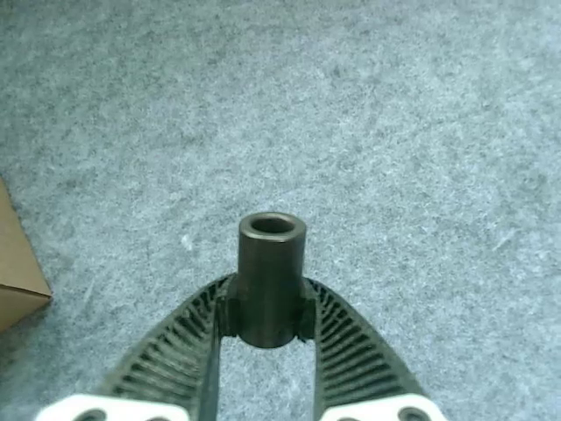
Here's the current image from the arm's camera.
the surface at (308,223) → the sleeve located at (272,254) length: 3.9 in
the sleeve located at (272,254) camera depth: 4.1 in
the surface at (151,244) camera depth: 8.1 in
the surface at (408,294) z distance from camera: 7.3 in
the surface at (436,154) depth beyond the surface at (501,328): 1.2 in
